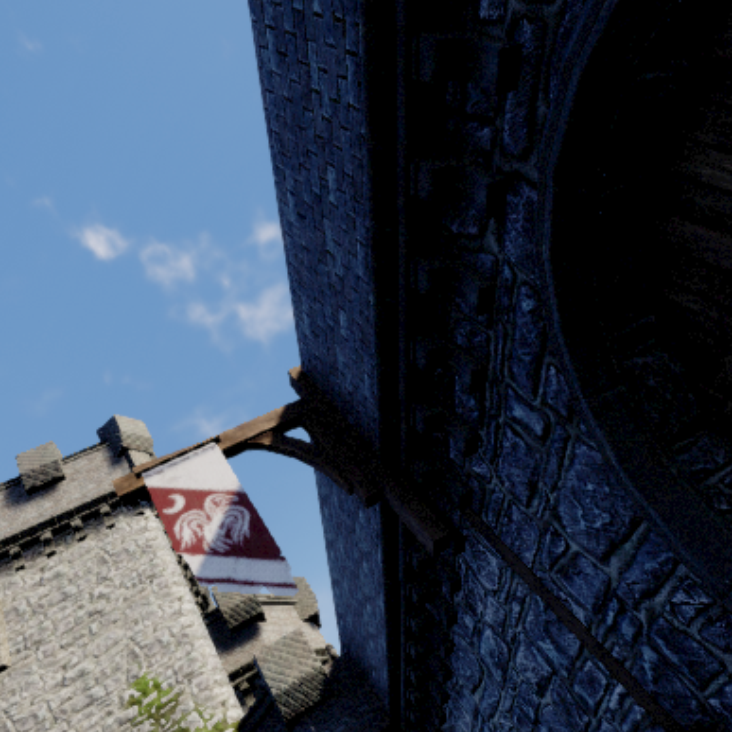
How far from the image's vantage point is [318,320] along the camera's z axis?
28.4 feet

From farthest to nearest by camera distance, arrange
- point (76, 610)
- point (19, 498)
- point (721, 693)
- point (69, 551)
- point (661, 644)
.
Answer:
point (19, 498) > point (69, 551) > point (76, 610) > point (661, 644) > point (721, 693)

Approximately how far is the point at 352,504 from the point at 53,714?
1214cm

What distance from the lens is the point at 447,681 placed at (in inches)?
442

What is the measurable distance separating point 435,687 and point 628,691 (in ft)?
19.8

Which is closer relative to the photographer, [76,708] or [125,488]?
[125,488]

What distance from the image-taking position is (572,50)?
3826mm

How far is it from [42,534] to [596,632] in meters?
19.4

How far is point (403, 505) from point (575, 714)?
127 inches

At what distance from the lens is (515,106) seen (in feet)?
15.4

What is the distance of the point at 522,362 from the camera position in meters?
5.80

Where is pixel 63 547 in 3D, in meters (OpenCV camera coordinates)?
(-10.26, 6.16, 20.03)

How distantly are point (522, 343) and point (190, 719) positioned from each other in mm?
15173

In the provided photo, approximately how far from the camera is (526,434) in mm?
6182

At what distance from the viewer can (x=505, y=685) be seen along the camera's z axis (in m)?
8.94

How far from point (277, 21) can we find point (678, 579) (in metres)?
6.59

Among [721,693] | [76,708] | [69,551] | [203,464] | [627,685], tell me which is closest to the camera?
[721,693]

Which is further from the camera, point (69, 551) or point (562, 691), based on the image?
point (69, 551)

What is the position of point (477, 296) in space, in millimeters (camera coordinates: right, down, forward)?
(1028, -646, 5683)

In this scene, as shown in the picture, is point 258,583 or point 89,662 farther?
point 89,662

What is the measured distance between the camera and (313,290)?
27.5ft

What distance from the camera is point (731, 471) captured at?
5.06m

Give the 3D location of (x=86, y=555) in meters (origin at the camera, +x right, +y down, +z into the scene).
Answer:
(-9.35, 6.32, 19.76)
